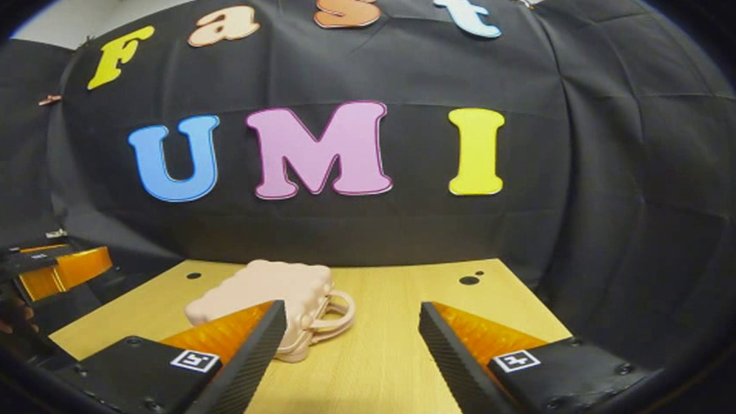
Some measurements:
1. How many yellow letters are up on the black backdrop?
Two yellow letters.
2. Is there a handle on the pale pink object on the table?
Yes, there is.
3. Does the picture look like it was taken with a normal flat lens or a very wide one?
It looks like a very wide fisheye-style lens, with curved edges and dark corners.
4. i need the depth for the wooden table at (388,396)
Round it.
13 in.
